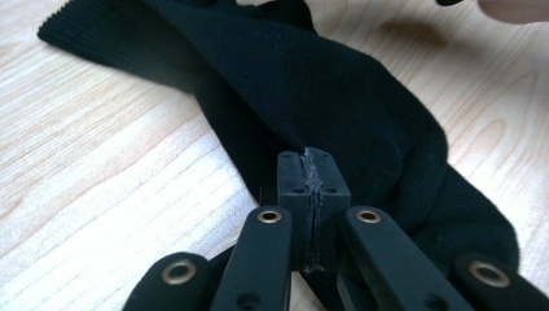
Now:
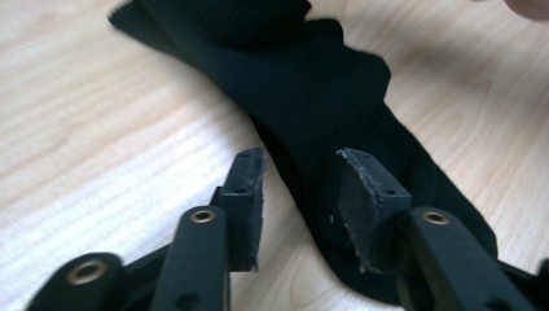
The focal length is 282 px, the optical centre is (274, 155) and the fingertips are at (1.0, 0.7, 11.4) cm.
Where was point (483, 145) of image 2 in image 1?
[537, 157]
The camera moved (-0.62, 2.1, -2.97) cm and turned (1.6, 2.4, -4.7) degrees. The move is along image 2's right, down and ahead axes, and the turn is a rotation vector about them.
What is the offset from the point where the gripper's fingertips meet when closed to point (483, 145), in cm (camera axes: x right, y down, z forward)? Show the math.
In image 1: (537, 157)
Lens distortion: small
Corrected for the turn = (537, 157) rotated by (-1.6, -2.4, 4.7) degrees = (515, 185)
Parallax in y = 185 - 145 = 40 px
Pixels from centre = 185 - 155 = 30 px
Depth = (focal length × move down - pixels from centre × move ahead) / parallax = (282 × 2.1 - 30 × (-2.97)) / 40 = (592.2 - (-89.1)) / 40 = 681.3 / 40 = 17.0 cm
Right of the camera = (x - centre x) × depth / focal length = (483 - 274) × 17.0 / 282 = 12.6 cm
Down from the camera = (y - centre y) × depth / focal length = (145 - 155) × 17.0 / 282 = -0.6 cm
Offset = (right, down, depth) - fingertips = (12.6, -0.6, 17.0) - (1.0, 0.7, 11.4) = (11.6, -1.3, 5.6) cm
Between the fingers? no
